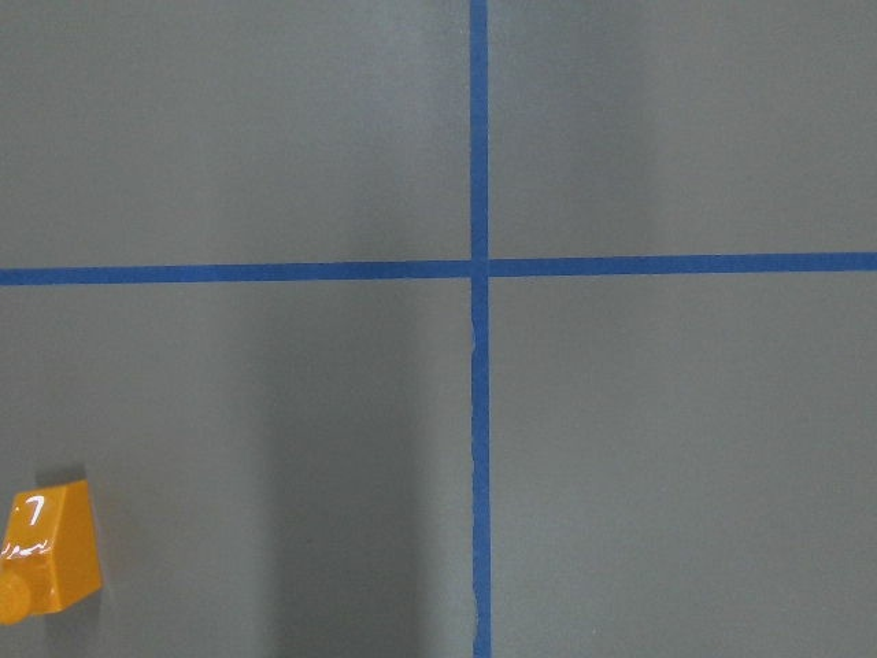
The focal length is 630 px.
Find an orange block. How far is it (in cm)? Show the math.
Location: (50, 568)
Edges: (35, 489), (52, 612)
Span in pixels = √((52 − 35)² + (612 − 489)²) = 124 px
Actual span ≈ 6.6 cm
Distance from the camera = focal length × actual span / span in pixels = 630 × 6.6 / 124 = 33.5 cm
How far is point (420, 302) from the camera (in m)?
0.359
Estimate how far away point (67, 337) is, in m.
0.374
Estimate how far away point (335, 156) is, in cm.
36.5
